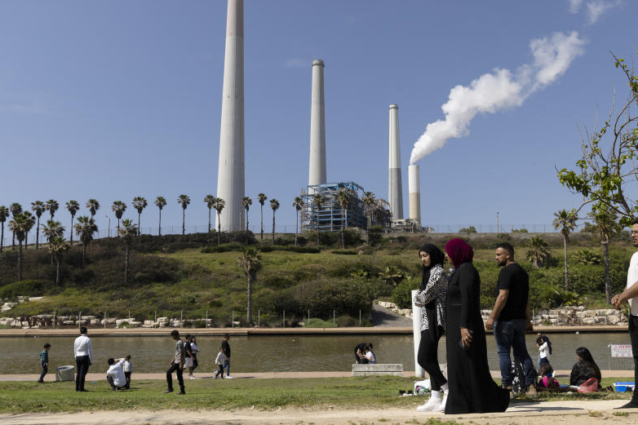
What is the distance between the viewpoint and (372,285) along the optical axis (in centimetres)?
5481

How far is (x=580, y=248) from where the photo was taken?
73.7 meters

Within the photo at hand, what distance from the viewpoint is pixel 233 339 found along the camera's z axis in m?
35.1

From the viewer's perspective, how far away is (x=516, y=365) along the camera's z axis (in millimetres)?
7613

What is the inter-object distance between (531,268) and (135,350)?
43.7m

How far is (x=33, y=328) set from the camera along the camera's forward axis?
45.3 metres

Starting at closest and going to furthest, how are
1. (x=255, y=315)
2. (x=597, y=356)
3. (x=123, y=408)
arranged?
(x=123, y=408) → (x=597, y=356) → (x=255, y=315)

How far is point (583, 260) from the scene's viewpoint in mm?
58675

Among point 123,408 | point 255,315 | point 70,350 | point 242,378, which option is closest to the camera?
point 123,408

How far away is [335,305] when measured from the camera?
4697cm

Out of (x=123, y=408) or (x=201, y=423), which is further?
(x=123, y=408)

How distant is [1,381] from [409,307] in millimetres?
37445

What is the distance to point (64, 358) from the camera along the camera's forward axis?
26120 millimetres

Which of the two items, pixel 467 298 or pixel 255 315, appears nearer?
pixel 467 298

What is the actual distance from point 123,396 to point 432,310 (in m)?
7.20

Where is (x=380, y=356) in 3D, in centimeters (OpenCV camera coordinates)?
(306, 712, 2521)

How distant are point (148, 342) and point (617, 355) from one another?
2823 centimetres

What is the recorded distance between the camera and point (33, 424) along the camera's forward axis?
6.34 meters

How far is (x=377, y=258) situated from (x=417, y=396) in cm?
5956

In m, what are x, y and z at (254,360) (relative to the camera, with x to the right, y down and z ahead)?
(-3.17, 7.25, 25.10)

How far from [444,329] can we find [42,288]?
63.7 meters

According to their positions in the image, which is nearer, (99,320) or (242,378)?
(242,378)

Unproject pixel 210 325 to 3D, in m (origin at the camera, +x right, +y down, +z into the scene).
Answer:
(-9.53, 9.89, 45.03)
